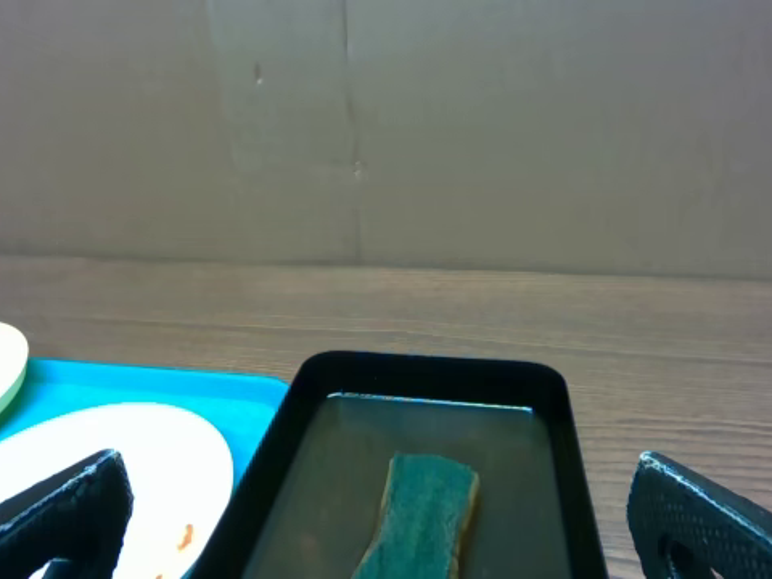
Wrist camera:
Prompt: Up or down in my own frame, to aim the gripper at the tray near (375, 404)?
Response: In the gripper frame, pointing straight at the tray near (375, 404) requires the gripper to move down.

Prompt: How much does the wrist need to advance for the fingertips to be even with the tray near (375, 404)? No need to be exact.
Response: About 26 cm.

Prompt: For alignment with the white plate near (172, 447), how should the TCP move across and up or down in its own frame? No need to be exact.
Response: The alignment correction needed for the white plate near (172, 447) in the gripper's frame is 14 cm to the left and 18 cm down.

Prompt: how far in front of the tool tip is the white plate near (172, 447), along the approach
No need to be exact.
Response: 20 cm more.

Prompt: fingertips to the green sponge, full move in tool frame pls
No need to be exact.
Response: Go 3 cm to the right, 15 cm down and 15 cm forward.

